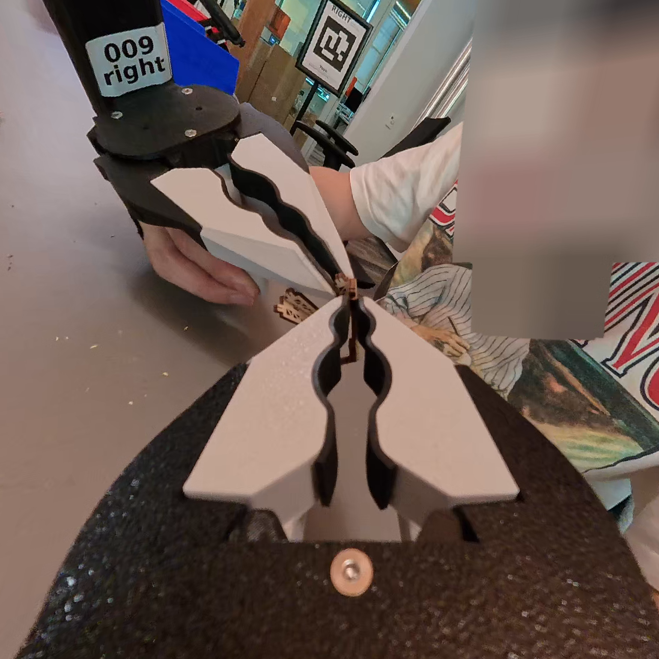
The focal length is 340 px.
The z-distance from the camera to the surface at [121, 341] is 18.7 centimeters.
distance from the surface at [121, 341] to the surface at [197, 151] is roughly 10.5 centimeters
Along the camera's viewing axis, the surface at [141, 246] is 25.4 centimeters out.
